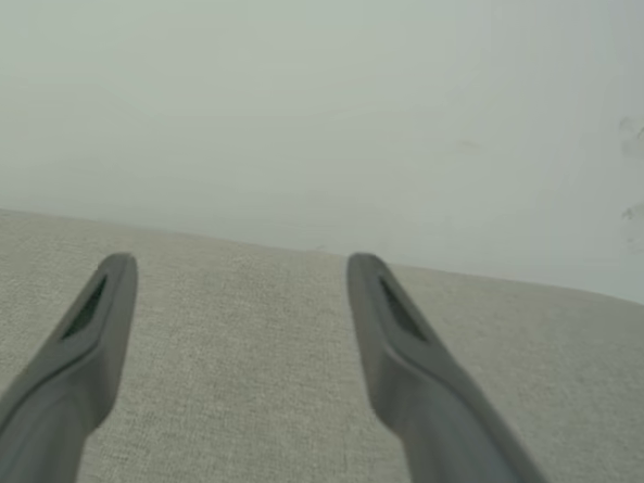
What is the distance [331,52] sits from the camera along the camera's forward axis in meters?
0.58

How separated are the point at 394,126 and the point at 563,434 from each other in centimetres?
38.0

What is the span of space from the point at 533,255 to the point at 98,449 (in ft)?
1.90

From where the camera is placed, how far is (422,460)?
7.6 cm

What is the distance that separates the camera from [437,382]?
80 millimetres

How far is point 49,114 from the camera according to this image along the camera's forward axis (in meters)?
0.61

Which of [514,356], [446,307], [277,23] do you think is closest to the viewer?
[514,356]

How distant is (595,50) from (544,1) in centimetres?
7.6

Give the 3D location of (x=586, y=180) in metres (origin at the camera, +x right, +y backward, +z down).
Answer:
(0.295, -0.650, -0.069)

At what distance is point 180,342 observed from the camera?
1.103 ft

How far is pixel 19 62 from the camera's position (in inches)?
22.90

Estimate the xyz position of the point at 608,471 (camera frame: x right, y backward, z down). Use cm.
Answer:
(15.7, -31.8, 12.8)

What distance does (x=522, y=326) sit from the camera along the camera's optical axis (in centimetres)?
43.7

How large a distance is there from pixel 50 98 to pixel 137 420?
48.4 centimetres

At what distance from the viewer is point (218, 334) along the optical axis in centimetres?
35.2

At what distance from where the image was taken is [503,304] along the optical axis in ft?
1.52

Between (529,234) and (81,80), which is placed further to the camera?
(529,234)

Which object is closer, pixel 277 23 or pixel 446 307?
pixel 446 307

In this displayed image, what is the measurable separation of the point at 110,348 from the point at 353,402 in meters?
0.25

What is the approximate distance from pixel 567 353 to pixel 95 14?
0.56 metres

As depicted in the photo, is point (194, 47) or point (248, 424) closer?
point (248, 424)

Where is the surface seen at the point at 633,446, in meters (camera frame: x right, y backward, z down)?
(0.182, -0.340, 0.121)

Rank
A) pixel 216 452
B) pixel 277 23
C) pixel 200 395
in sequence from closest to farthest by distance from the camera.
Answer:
pixel 216 452, pixel 200 395, pixel 277 23
